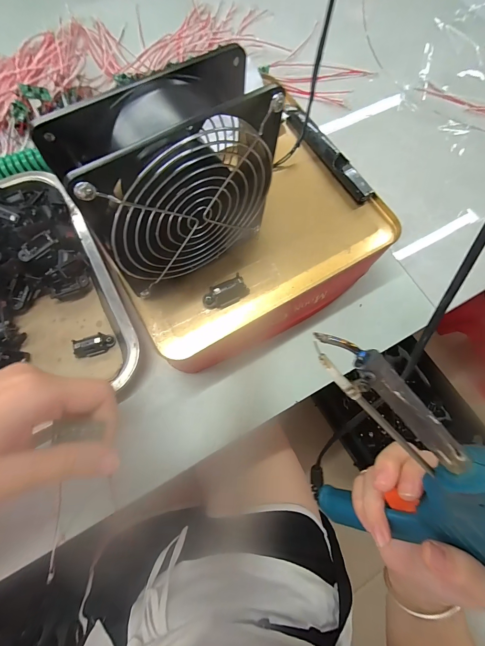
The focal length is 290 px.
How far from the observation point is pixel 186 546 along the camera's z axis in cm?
40.5

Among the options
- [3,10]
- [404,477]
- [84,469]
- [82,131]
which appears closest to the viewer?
[82,131]

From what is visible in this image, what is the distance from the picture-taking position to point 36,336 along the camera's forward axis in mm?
281

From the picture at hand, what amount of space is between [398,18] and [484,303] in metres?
0.896

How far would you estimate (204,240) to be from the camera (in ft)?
0.692

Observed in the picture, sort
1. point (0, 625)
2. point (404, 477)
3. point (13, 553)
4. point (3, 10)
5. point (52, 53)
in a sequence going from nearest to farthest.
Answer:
point (404, 477)
point (13, 553)
point (52, 53)
point (3, 10)
point (0, 625)

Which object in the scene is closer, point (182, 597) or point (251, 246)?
point (251, 246)

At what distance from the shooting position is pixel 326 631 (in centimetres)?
34.1

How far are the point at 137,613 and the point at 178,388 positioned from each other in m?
0.271

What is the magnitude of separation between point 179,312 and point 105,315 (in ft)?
0.331

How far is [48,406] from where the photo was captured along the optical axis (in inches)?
6.12

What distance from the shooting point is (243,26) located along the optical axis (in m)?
0.436

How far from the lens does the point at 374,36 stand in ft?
1.443

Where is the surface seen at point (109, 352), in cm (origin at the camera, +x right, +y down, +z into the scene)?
(-12.7, 2.8, 28.0)

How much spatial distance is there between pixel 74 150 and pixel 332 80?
43.0 centimetres

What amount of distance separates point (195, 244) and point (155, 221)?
4.4 centimetres

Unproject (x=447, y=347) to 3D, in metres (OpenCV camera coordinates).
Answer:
(0.801, 0.094, 1.150)

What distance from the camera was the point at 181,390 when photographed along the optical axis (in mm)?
280

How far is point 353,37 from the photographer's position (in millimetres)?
437

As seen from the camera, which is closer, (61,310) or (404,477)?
(404,477)

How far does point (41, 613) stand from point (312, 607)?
58.9cm

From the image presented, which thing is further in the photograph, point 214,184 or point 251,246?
point 251,246

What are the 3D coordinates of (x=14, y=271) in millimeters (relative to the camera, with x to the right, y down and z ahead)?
(-211, -48, 273)
